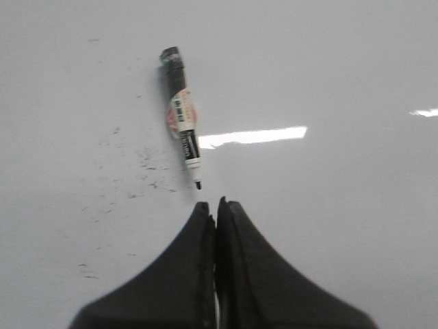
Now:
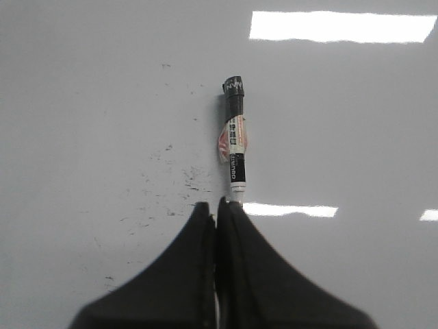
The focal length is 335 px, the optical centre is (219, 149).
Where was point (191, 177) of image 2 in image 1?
[145, 158]
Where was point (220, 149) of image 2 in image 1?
[170, 126]
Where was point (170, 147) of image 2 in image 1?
[118, 129]
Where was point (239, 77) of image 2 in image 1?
[175, 48]
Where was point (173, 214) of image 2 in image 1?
[134, 196]
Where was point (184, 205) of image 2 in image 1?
[144, 186]
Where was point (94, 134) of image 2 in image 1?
[34, 129]
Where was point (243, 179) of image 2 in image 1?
[198, 155]
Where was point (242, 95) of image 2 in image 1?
[182, 67]
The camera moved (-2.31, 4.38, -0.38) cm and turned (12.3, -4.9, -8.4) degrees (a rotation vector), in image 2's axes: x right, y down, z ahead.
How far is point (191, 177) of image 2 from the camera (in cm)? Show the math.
In image 1: (145, 158)
Lens distortion: small
With the camera's turn undone = (145, 158) rotated by (-12.3, 4.9, 8.4) degrees = (167, 221)
Shift in y = 221 - 177 = 44 px
Pixels from centre = 221 - 149 = 72 px
Depth = (focal length * move down - pixels from centre * move ahead) / shift = (335 * 4.38 - 72 * (-0.38)) / 44 = (1467.3 - (-27.36)) / 44 = 1494.66 / 44 = 34.0 cm
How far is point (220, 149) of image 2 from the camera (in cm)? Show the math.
In image 1: (170, 126)
Lens distortion: small
With the camera's turn undone = (170, 126) rotated by (-12.3, 4.9, 8.4) degrees = (197, 193)
Shift in y = 193 - 149 = 44 px
Pixels from centre = 193 - 149 = 44 px
Depth = (focal length * move down - pixels from centre * move ahead) / shift = (335 * 4.38 - 44 * (-0.38)) / 44 = (1467.3 - (-16.72)) / 44 = 1484.02 / 44 = 33.7 cm
